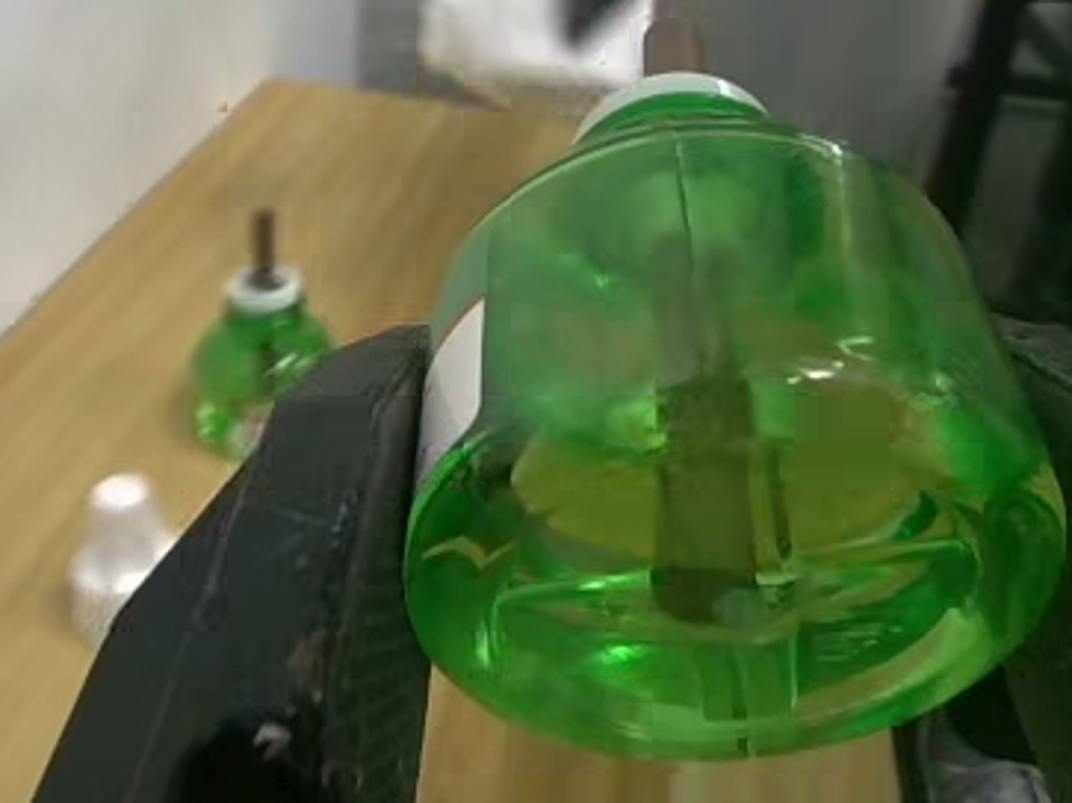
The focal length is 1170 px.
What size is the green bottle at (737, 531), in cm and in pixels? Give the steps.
Physical span ≈ 4.6 cm
Edge pixels: (711, 758), (784, 124)
Span in pixels = √((784 - 711)² + (758 - 124)²) = 638 px
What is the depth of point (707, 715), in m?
0.080
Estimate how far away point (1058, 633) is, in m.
0.075
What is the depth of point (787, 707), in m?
0.079
